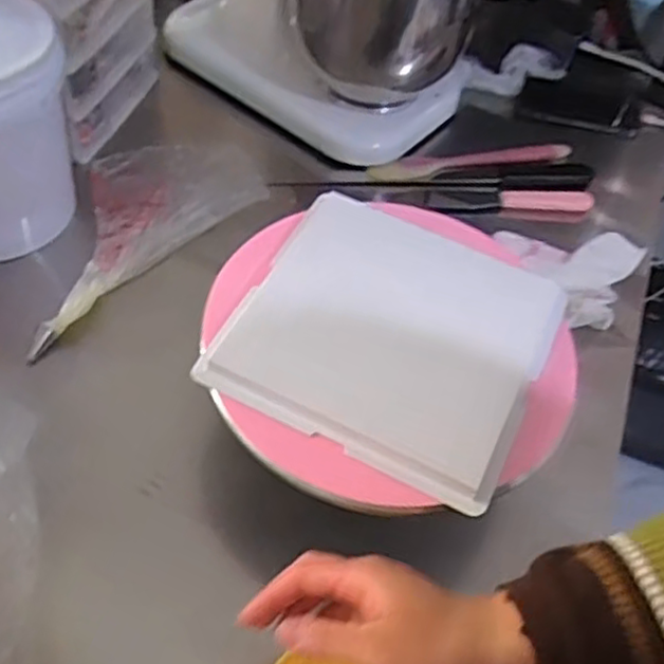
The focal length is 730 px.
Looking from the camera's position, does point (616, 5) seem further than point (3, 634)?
Yes

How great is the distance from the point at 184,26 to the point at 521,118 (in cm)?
44.2

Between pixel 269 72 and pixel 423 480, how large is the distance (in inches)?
23.77

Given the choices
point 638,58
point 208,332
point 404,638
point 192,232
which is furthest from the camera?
point 638,58

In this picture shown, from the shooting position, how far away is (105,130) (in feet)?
2.877

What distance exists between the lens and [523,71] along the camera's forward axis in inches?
38.59

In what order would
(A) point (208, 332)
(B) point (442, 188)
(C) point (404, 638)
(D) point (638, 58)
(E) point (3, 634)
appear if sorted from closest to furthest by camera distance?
(C) point (404, 638)
(E) point (3, 634)
(A) point (208, 332)
(B) point (442, 188)
(D) point (638, 58)

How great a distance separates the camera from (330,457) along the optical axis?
0.514m

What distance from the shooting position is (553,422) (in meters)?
0.569

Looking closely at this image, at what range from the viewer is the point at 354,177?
0.887 meters

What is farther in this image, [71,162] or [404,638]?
[71,162]

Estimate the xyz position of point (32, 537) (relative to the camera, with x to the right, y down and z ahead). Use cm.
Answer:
(-21.3, 14.6, 49.7)

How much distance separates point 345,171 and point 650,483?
1000 millimetres

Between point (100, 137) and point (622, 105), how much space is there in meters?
0.707

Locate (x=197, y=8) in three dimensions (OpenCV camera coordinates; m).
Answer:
(-0.172, -0.407, 0.948)

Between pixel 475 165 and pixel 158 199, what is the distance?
36.9 cm

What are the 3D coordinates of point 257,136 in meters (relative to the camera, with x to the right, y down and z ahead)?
(-0.096, -0.246, 0.944)

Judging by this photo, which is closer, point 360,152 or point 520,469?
point 520,469

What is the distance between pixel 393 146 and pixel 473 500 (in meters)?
0.525

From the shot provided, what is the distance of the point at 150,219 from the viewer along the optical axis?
2.564ft

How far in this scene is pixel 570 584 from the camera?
0.391 meters

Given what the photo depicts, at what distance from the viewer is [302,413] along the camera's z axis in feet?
1.710

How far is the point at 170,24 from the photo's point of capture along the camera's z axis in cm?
96.4
